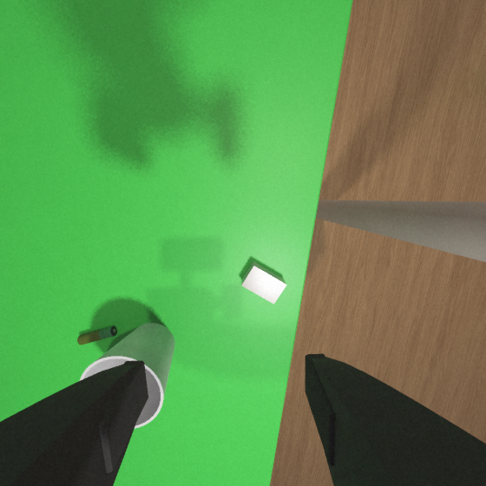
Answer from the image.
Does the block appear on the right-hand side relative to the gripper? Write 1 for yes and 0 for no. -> 1
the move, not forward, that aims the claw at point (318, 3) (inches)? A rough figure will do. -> I'd say 4 inches to the right and 11 inches up.
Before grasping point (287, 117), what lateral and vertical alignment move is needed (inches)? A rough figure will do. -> You'd go 2 inches to the right and 7 inches up.
